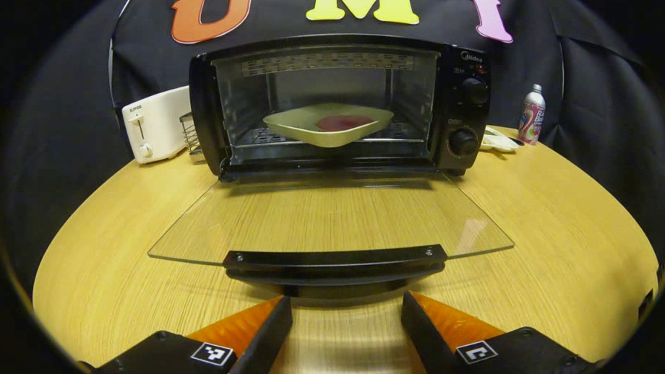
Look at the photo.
Between the pale tray @ (x=329, y=124) and point (x=447, y=312), the distance is 0.267 meters.
A straight line from point (x=494, y=142) to point (x=406, y=190) would be 0.268 meters long.
Between point (x=238, y=208) and the pale tray @ (x=329, y=124), the one closer to the camera is point (x=238, y=208).
The distance from the camera to point (x=491, y=327) is 0.070 meters.
Seen from the camera, point (x=447, y=312) lies at a depth of 0.095 meters.
Point (x=494, y=142) has a depth from the camera of 0.356 meters.
The estimated depth of point (x=186, y=316) from the camera is 0.119 meters.
